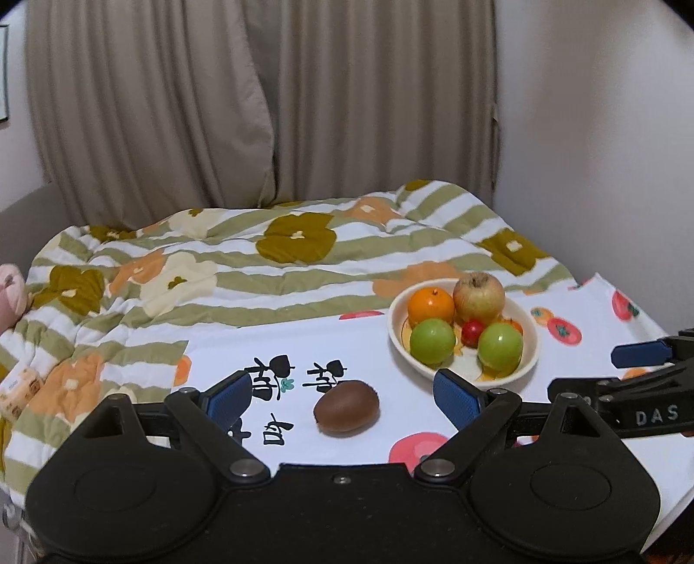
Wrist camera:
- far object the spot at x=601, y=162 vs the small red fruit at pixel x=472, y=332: the spot at x=601, y=162
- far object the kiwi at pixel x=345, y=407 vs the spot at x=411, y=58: the spot at x=411, y=58
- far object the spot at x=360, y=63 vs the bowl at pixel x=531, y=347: the spot at x=360, y=63
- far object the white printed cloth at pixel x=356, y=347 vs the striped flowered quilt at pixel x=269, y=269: the striped flowered quilt
